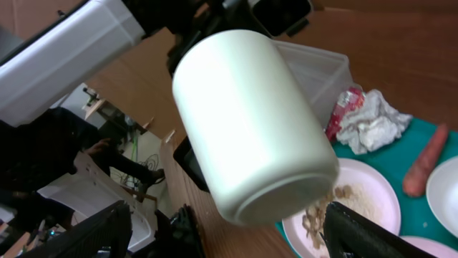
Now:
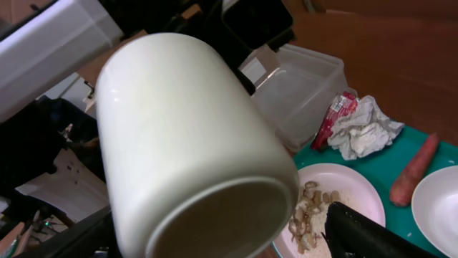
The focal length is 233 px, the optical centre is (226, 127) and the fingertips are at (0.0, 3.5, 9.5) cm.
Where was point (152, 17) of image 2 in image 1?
[171, 16]
